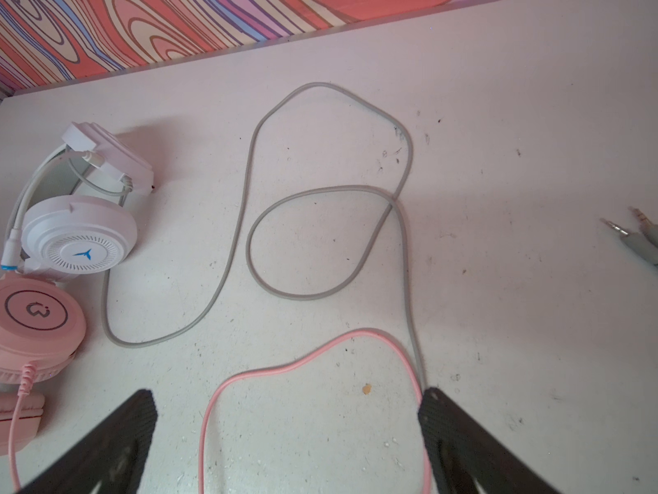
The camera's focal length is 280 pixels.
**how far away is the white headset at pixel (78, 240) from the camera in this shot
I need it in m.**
0.237 meters

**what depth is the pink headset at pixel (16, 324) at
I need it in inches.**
8.4 inches

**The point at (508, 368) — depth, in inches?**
8.5 inches

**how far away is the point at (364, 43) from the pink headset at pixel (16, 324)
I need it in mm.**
460 millimeters

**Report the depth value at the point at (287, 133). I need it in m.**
0.320 meters

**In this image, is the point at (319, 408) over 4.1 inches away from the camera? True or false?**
true

